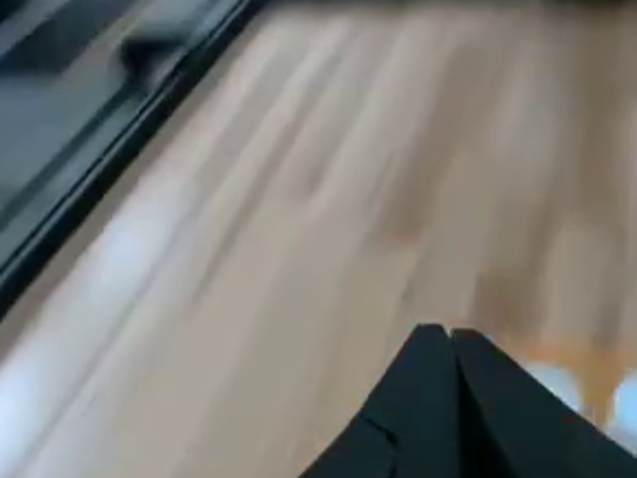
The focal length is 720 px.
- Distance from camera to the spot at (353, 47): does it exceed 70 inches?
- No.
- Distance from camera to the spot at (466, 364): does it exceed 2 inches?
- Yes.
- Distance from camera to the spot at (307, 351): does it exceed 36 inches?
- No.
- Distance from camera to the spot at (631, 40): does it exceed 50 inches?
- No.
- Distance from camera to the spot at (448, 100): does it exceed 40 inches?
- No.
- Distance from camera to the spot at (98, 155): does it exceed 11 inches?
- Yes.
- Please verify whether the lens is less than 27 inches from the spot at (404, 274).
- Yes.
